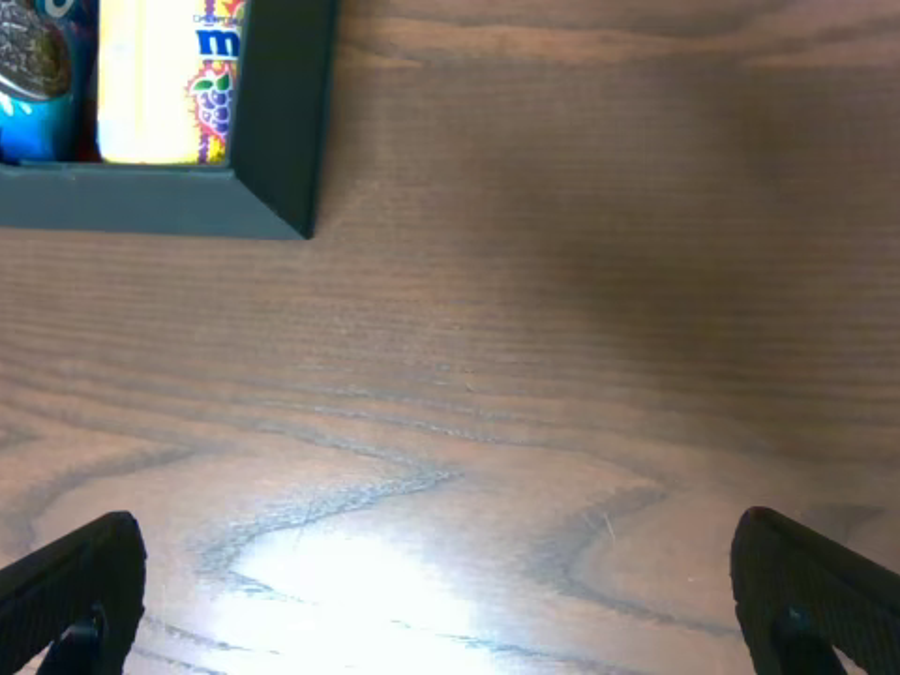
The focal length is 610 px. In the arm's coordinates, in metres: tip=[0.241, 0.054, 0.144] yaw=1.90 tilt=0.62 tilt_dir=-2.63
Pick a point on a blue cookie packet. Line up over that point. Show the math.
Blue cookie packet: at (19, 81)
Where the gripper would land: (478, 487)
Error right in the image ≈ -0.160 m
Error up in the image ≈ 0.144 m
Image right, in the arm's axes = (cos(yaw), sin(yaw)) = (cos(1.90), sin(1.90)) = (-0.323, 0.946)
Image up, in the arm's axes = (-sin(yaw), cos(yaw)) = (-0.946, -0.323)
Move = error right × image right + error up × image up = -0.160 × (-0.323, 0.946) + 0.144 × (-0.946, -0.323) = (-0.085, -0.198) m
Goal = tip + move = (0.241, 0.054) + (-0.085, -0.198) = (0.156, -0.144) m
Length of the move = √((-0.085)² + (-0.198)²) = 0.215 m
Lined up before moving (within 0.02 m)? 0.215 ≥ 0.02, so no
